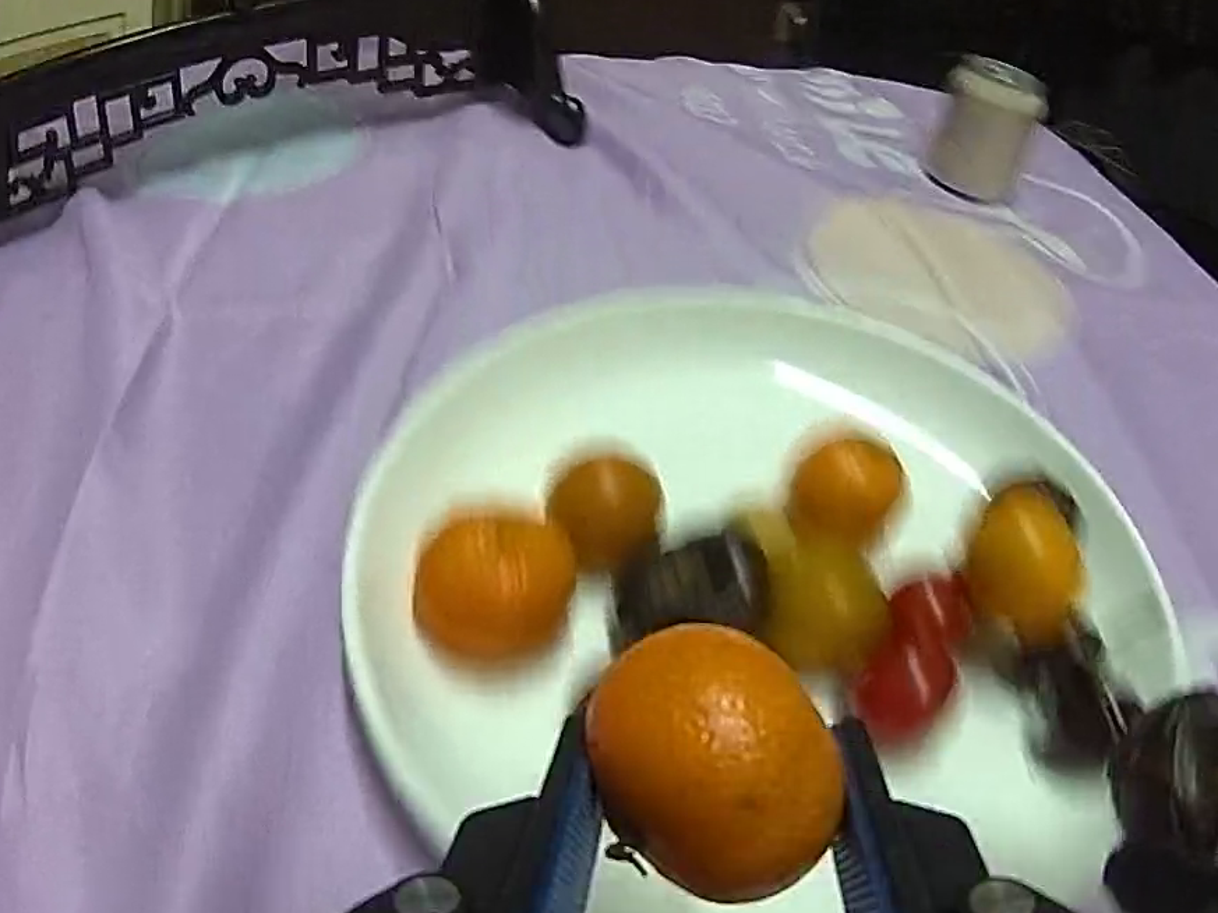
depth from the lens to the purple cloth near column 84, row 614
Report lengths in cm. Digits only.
21
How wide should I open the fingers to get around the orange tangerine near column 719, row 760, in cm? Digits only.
3
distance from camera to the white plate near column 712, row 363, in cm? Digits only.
32
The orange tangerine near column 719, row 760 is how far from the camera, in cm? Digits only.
10
